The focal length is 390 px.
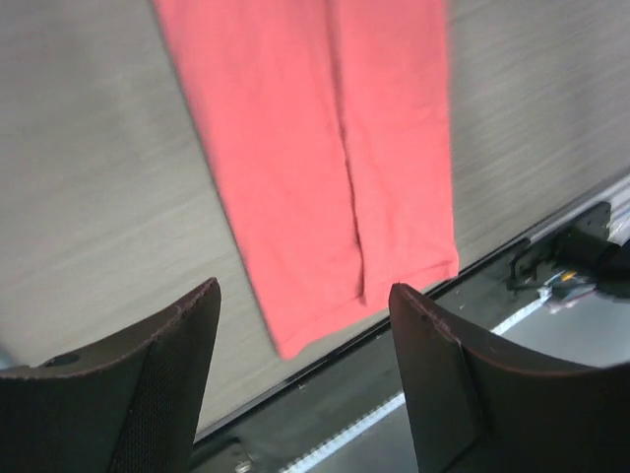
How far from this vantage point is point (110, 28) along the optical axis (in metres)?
0.267

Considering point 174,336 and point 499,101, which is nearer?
point 174,336

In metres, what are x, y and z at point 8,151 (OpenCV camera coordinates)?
(-0.213, -0.060, 0.264)

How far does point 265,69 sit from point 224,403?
327 millimetres

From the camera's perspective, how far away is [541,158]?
492 mm

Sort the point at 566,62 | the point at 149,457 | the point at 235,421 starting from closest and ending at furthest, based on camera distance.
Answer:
1. the point at 149,457
2. the point at 235,421
3. the point at 566,62

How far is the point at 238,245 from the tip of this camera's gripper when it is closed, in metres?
0.216

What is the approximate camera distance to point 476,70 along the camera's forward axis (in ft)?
1.339

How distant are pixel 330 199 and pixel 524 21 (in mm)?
291

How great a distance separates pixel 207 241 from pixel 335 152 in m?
0.144

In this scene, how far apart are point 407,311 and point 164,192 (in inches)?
9.98

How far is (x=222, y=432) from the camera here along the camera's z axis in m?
0.413

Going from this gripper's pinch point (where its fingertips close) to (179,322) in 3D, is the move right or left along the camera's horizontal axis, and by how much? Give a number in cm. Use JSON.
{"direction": "left", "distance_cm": 3.2}

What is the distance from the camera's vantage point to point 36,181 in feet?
0.906

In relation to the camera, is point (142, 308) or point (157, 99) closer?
point (157, 99)

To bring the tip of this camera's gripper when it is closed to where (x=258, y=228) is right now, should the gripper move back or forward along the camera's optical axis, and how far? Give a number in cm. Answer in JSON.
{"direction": "forward", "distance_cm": 20.8}

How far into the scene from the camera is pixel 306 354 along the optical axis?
42.8 cm

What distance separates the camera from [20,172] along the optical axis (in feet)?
0.888

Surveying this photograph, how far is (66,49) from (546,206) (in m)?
0.561

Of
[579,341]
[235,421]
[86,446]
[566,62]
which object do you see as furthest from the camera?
[579,341]

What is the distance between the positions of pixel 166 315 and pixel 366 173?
0.311 meters

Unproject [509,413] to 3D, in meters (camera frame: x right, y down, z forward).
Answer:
(0.031, 0.028, 0.061)

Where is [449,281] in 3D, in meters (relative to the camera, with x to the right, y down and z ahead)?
(0.169, 0.054, 0.490)

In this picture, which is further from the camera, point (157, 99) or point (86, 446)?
point (157, 99)

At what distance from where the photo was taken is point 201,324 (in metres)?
0.120

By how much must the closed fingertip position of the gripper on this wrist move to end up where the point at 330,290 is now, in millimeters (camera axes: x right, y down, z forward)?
(19, 37, 264)

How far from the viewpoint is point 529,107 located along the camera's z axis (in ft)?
1.497
